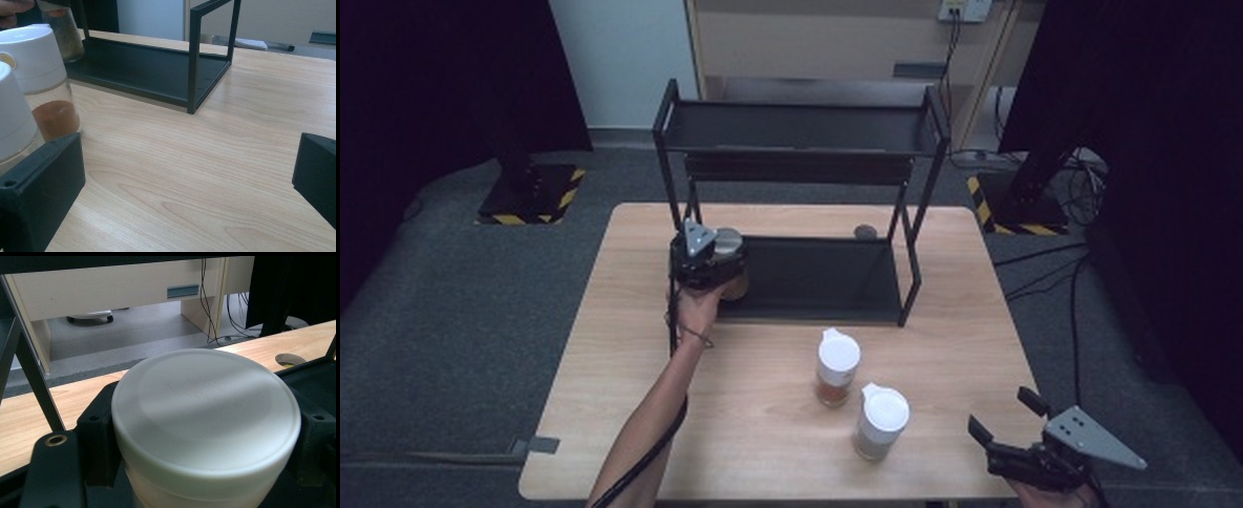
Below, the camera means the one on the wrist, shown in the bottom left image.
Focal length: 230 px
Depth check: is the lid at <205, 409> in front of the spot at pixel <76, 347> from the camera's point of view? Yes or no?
Yes.

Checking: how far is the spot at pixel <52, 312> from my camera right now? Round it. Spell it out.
One hundred forty-three centimetres.

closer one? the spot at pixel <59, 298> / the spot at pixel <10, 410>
The spot at pixel <10, 410>.

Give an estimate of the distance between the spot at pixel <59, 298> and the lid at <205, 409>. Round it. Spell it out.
One hundred fifty-eight centimetres.

